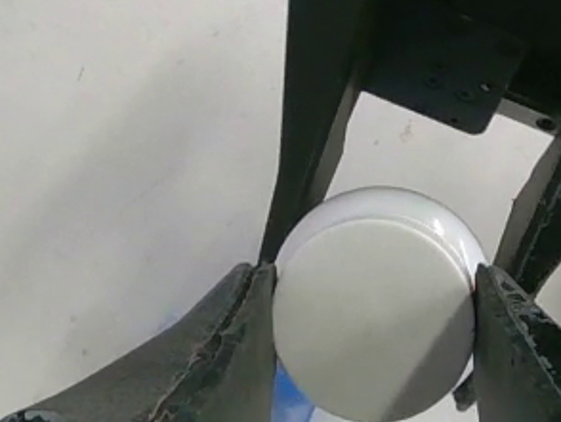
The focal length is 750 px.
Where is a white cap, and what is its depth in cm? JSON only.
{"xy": [373, 296], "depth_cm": 14.0}
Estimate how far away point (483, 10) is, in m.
0.180
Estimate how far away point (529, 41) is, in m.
0.183
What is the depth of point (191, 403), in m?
0.080
